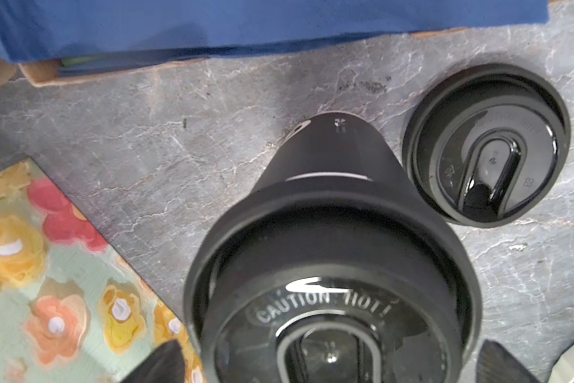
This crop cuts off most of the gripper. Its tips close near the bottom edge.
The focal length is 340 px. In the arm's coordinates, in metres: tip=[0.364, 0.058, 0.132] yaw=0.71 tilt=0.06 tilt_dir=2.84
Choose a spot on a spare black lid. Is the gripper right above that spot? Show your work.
Spare black lid: at (487, 145)
Going straight down, the gripper lands at: (331, 169)
Gap right in the image: about 0.081 m
Gap up in the image: about 0.021 m
Image right, in the arm's axes = (cos(yaw), sin(yaw)) = (cos(0.71), sin(0.71)) = (0.758, 0.652)
Image up, in the arm's axes = (-sin(yaw), cos(yaw)) = (-0.652, 0.758)
Move = gap right * image right + gap up * image up = 0.081 * (0.758, 0.652) + 0.021 * (-0.652, 0.758) = (0.048, 0.069) m
Goal = tip + move = (0.364, 0.058) + (0.048, 0.069) = (0.412, 0.127) m
Distance to move = sqrt(0.048^2 + 0.069^2) = 0.084 m
Lined up (within 0.02 m)? 0.084 >= 0.02, so no
